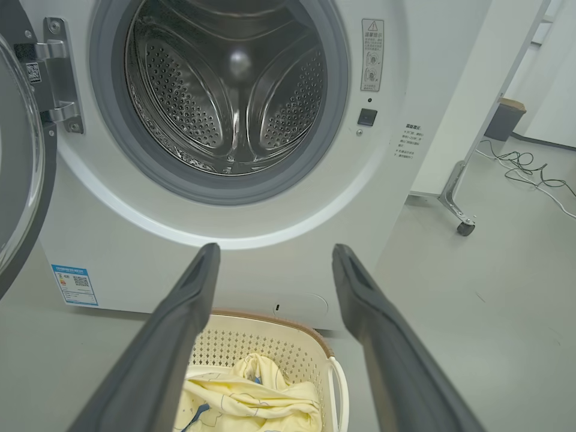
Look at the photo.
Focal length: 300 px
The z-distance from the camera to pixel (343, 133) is 416 mm.
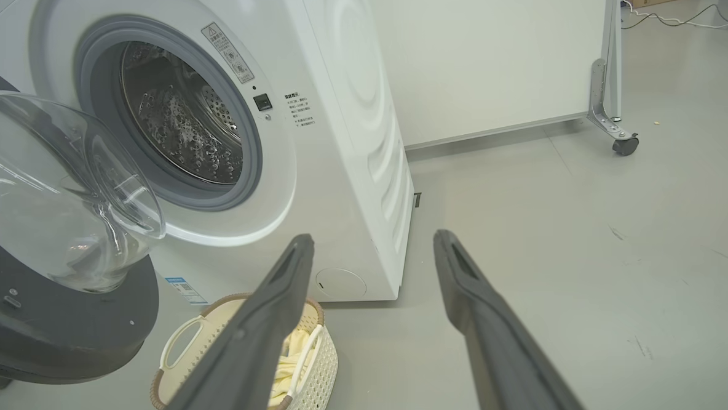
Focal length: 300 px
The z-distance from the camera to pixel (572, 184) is 801 mm.
